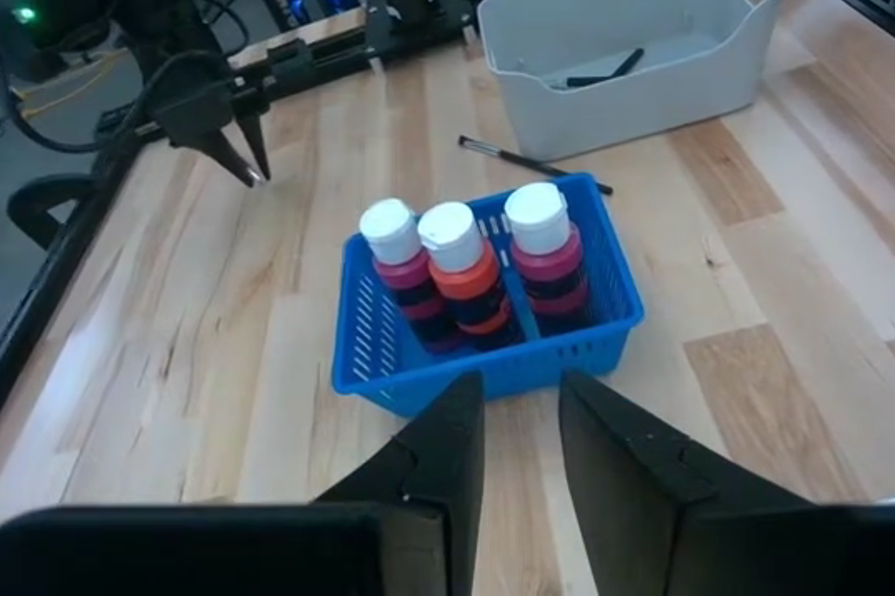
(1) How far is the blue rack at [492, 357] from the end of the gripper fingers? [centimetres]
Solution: 14.1cm
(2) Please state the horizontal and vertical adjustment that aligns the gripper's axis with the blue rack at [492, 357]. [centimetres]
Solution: left by 0.4cm, then down by 5.4cm
